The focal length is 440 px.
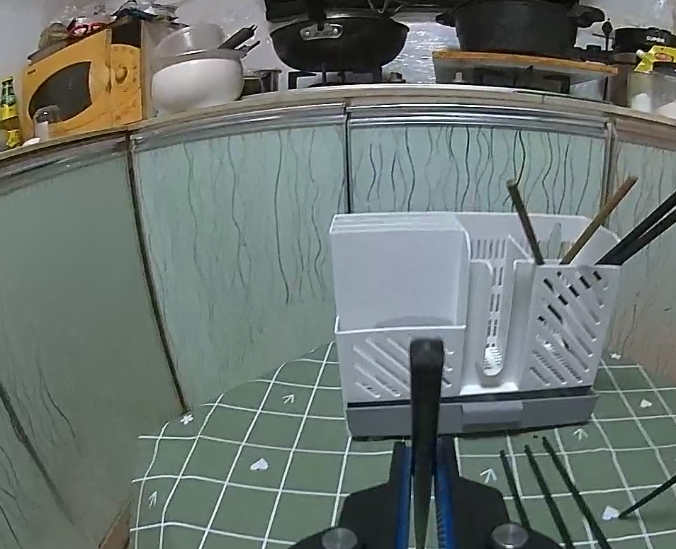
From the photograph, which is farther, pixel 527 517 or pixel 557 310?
pixel 557 310

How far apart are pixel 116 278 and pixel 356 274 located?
25.40 inches

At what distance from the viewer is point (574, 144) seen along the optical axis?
63.9 cm

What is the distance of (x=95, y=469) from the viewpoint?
673mm

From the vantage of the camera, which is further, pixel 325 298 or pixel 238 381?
pixel 238 381

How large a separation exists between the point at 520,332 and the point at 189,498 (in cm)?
31.2

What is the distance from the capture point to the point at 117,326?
794 mm

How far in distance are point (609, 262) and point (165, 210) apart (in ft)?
2.581

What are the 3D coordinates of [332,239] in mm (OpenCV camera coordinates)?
(-4, -27, 337)

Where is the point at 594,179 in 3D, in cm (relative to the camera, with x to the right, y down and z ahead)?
(43.0, -18.2, 64.8)

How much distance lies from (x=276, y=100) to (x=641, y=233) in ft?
2.044

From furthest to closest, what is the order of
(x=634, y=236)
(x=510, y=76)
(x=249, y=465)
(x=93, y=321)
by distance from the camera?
(x=510, y=76) > (x=93, y=321) > (x=249, y=465) > (x=634, y=236)

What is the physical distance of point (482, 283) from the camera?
0.325 metres

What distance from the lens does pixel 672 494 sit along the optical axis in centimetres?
24.8

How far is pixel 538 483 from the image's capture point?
293 millimetres

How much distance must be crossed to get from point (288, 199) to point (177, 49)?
1.304 ft

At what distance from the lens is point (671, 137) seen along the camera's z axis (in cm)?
57.4

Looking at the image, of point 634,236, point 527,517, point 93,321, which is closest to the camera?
point 527,517

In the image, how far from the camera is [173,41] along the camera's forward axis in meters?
0.741

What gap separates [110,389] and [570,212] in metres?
0.916

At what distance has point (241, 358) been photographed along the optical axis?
3.029 feet

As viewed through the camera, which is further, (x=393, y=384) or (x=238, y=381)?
(x=238, y=381)

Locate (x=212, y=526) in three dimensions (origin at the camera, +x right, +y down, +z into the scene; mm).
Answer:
(-105, 186, 285)
